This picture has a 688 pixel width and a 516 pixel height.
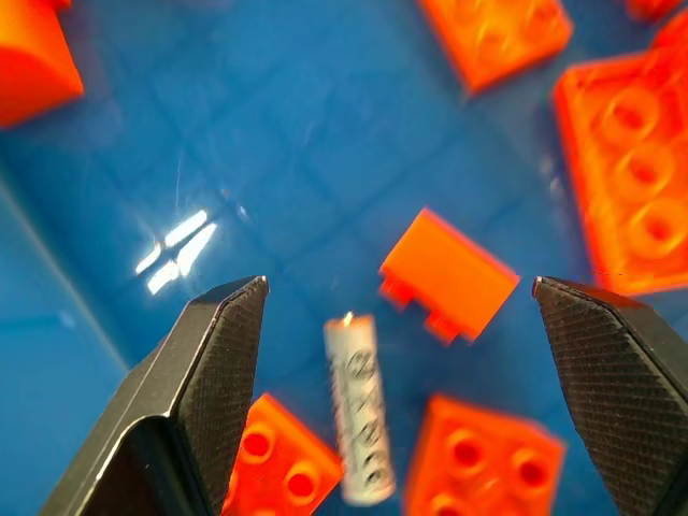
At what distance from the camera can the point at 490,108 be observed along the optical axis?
126mm

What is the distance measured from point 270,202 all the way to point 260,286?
4.0 centimetres

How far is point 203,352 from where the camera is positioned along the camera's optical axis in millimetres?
67

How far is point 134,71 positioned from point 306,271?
86mm

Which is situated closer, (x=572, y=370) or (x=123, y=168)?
(x=572, y=370)

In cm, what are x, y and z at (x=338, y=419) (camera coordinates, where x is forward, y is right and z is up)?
(11.1, 0.0, -4.3)

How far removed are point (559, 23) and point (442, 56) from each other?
33mm

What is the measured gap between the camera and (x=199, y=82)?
13.5cm

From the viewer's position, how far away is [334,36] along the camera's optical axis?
13.3cm

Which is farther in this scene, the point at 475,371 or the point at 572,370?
the point at 475,371

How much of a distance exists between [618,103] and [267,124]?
10.0cm

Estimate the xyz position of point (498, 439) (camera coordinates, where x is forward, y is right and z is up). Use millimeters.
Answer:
(104, 40, -45)

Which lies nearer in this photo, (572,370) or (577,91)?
(572,370)

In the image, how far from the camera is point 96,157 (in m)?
0.13

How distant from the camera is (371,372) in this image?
109 millimetres

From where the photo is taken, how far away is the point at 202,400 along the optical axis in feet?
0.21

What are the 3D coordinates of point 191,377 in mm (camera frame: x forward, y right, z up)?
(64, -22, -18)

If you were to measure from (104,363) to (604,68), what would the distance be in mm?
162

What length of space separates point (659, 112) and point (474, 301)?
0.07 m

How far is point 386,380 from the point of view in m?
0.12

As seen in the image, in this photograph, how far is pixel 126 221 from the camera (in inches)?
5.17
